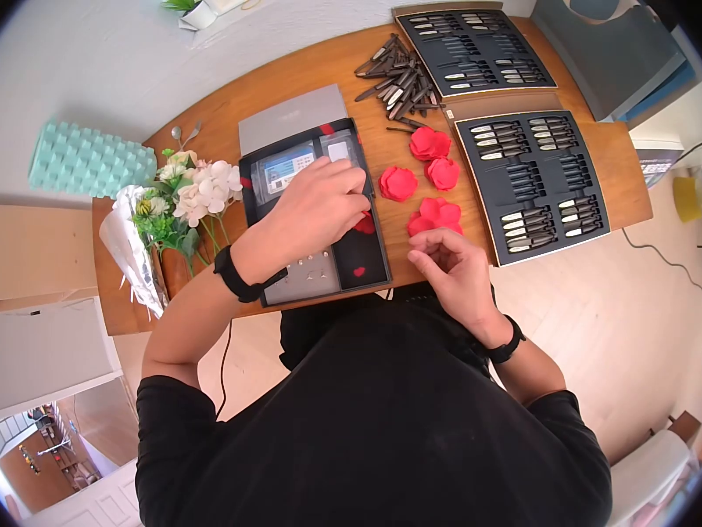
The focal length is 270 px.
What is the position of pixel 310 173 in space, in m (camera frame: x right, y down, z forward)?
(-0.046, -0.104, 0.298)

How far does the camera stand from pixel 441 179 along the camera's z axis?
0.353 m

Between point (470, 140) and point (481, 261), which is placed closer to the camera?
point (481, 261)

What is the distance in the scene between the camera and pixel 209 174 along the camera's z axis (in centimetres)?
37.2

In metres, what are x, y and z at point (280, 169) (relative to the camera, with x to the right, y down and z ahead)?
(-0.116, -0.155, 0.417)

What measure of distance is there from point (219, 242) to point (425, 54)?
49.5 cm

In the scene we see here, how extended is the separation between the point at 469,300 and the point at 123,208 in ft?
2.038

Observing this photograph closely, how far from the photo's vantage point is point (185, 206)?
0.358 metres

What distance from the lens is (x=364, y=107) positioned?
0.389 metres

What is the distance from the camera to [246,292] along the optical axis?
29.5 cm

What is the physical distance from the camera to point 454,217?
0.367 m

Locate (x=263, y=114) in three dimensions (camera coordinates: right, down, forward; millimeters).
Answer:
(-148, -254, 394)

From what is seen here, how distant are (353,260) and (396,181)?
5.24 inches

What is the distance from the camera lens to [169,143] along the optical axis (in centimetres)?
46.9

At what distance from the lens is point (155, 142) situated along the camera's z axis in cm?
47.6

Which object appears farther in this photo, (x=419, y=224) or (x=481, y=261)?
(x=419, y=224)

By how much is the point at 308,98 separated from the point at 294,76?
0.108m

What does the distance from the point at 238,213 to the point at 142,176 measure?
0.291 meters

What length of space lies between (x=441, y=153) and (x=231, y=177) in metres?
0.326

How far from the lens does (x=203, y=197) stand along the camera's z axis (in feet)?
1.166
